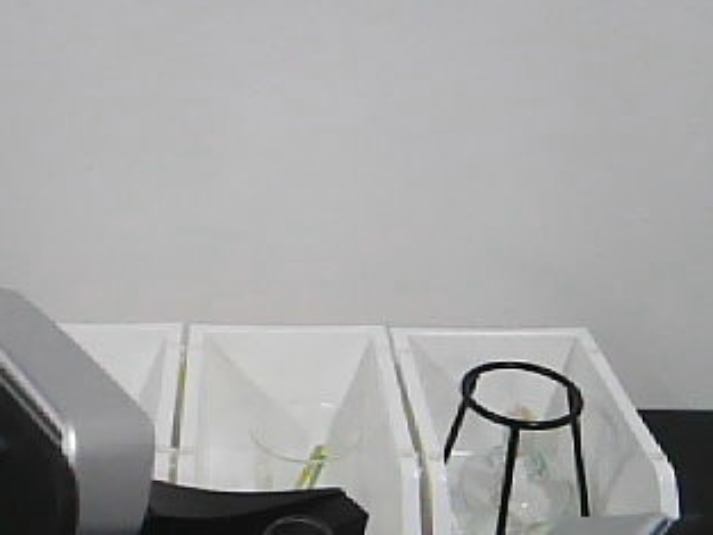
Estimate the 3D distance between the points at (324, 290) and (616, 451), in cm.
26.8
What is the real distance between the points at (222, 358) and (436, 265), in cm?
19.4
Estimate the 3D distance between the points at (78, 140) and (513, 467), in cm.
41.0
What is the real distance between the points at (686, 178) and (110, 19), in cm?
47.3
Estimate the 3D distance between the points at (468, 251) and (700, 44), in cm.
23.5
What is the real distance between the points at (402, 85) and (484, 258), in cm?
16.1
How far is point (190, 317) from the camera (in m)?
0.944
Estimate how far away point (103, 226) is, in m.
0.908
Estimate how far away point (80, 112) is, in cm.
86.7
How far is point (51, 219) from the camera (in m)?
0.903
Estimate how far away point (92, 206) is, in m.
0.901
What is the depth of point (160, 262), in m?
0.922
